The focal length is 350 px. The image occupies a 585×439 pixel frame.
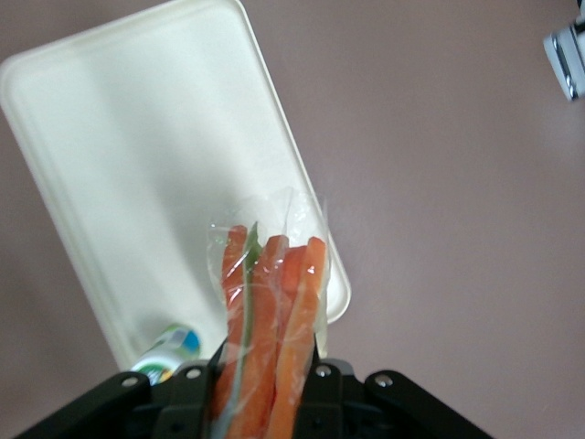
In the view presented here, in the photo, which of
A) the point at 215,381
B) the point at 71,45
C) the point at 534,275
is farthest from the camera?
the point at 534,275

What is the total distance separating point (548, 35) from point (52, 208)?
0.588 metres

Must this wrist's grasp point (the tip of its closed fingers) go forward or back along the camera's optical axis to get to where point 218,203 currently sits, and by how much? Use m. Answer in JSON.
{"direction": "forward", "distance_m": 0.230}

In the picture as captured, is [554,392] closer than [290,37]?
No

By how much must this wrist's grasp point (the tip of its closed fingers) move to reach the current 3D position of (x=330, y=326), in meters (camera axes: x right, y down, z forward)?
(0.049, 0.070, 0.253)

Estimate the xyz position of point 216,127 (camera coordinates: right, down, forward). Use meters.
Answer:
(-0.087, -0.100, 0.379)

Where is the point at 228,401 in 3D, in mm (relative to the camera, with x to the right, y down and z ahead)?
(-22, 58, 111)

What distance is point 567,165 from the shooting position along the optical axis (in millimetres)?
417

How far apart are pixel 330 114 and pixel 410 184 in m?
0.121

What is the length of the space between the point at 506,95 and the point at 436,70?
8.9 centimetres

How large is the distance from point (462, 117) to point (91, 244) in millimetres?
438

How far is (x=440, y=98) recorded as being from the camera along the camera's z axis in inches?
15.69

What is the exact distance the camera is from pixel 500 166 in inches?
16.16

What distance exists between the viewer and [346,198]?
1.307ft

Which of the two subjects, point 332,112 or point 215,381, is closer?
point 215,381

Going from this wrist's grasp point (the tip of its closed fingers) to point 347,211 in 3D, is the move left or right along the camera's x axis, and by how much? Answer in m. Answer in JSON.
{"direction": "right", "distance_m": 0.068}

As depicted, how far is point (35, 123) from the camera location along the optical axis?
1.195ft

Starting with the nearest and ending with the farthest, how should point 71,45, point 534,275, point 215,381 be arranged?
point 215,381
point 71,45
point 534,275

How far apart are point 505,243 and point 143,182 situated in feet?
1.388

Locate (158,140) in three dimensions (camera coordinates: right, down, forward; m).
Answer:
(-0.147, -0.085, 0.375)

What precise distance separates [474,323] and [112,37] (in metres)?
0.518

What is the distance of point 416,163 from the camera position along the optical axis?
402 millimetres

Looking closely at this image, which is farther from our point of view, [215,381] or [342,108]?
[342,108]

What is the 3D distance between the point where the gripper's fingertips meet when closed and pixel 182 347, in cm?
24.5

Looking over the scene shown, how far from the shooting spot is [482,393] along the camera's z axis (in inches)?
16.97

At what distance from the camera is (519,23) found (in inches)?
15.72

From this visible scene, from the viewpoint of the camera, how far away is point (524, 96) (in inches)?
16.00
